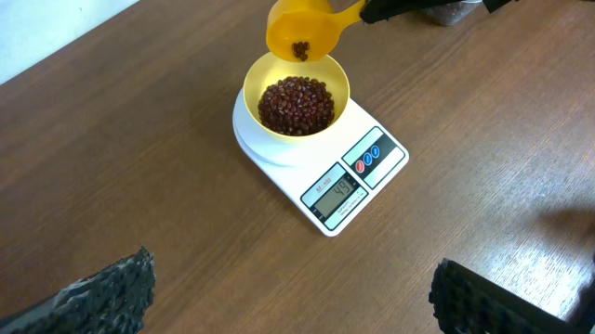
The picture puts the surface at [45, 94] at a depth of 43.4 cm.
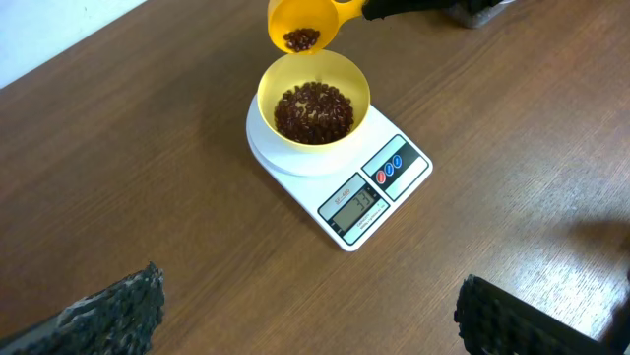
The picture puts the surface at [406, 108] at a depth of 43.4 cm.
